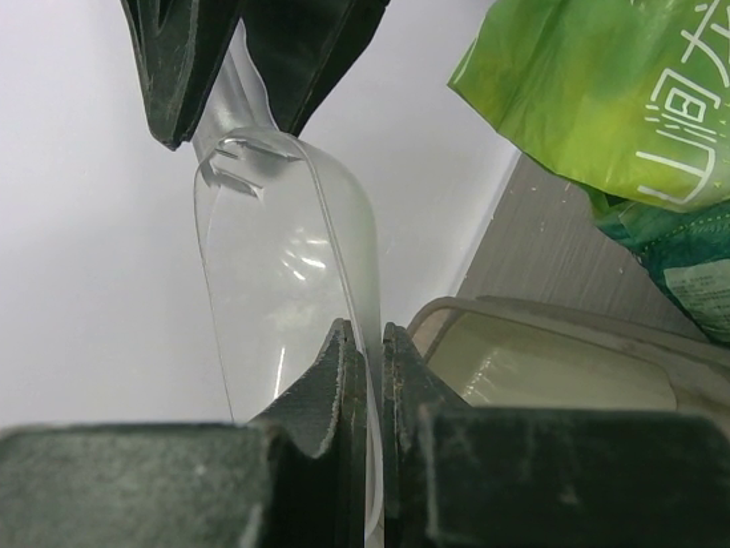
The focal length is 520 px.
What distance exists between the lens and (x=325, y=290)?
0.17 metres

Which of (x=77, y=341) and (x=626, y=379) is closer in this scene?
(x=626, y=379)

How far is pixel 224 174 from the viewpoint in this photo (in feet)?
0.57

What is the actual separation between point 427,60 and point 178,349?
1.608 feet

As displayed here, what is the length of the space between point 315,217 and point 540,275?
468 millimetres

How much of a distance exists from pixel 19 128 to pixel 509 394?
544mm

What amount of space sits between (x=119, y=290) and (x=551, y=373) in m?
0.45

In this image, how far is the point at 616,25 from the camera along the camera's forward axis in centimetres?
29.4

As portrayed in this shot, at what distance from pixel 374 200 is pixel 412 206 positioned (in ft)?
0.20

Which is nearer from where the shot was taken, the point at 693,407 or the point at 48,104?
the point at 693,407

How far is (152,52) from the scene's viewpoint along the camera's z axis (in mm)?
166

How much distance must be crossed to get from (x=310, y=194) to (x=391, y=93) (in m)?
0.56

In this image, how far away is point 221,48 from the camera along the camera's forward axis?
0.526 feet

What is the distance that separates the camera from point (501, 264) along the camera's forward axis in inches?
25.60

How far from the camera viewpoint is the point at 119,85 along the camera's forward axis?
0.54 meters

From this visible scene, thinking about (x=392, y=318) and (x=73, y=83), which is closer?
(x=73, y=83)

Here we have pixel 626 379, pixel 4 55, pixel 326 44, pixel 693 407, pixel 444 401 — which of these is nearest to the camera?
pixel 444 401

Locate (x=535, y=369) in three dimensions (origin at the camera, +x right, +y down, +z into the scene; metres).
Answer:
(0.171, 0.095, 0.517)

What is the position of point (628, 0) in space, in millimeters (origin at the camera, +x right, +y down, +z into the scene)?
(153, -159, 294)

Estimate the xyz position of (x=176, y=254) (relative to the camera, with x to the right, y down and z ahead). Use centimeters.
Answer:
(-20.4, -2.1, 57.3)

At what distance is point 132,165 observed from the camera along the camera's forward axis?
1.801 feet

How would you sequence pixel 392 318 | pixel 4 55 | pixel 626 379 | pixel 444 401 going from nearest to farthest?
1. pixel 444 401
2. pixel 626 379
3. pixel 4 55
4. pixel 392 318

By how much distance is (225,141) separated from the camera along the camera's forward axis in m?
0.17
